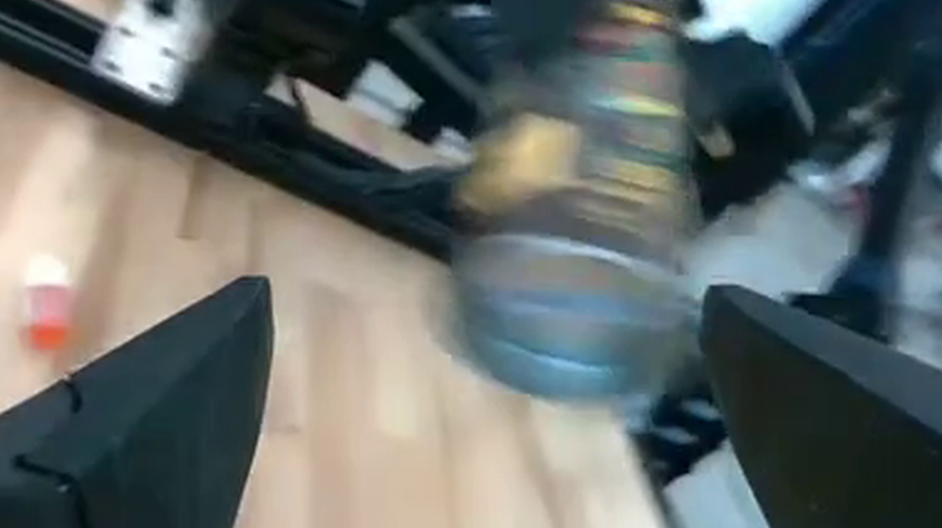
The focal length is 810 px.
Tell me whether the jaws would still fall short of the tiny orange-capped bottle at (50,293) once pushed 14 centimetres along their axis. Yep.
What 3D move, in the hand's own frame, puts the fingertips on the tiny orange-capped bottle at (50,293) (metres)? Move 0.178 metres to the left, 0.120 metres down and 0.226 metres forward.
